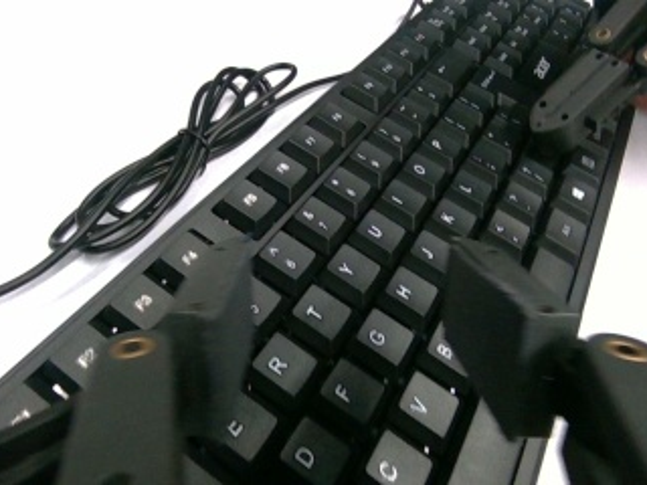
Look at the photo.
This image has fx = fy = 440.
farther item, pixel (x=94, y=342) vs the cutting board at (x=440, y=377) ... Not in this picture.
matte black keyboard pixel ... (x=409, y=233)
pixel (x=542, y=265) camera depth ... 6.2 inches.
